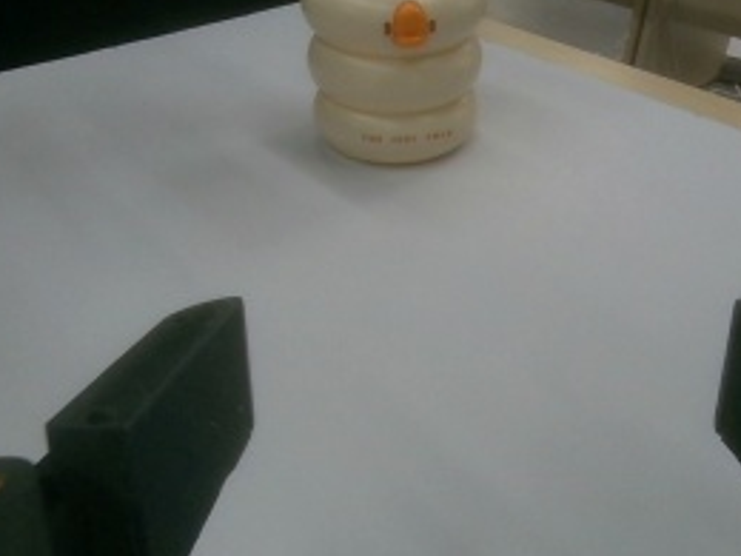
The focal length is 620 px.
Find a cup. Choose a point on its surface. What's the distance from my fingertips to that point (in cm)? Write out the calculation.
Where the fingertips would meet: at (475, 323), depth ≈ 11.2 cm
Cup: at (394, 49), depth ≈ 32.2 cm
Ahead = object depth - fingertip depth = 32.2 - 11.2 = 21.0 cm
Right of the fingertips ≈ -2.5 cm
Down from the fingertips ≈ -13.0 cm
Distance = √(ahead² + right² + down²) = √(21.0² + (-2.5)² + (-13.0)²) = 24.8 cm
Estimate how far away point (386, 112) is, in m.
0.347
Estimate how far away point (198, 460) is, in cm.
8.0
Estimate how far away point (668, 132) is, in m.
0.413
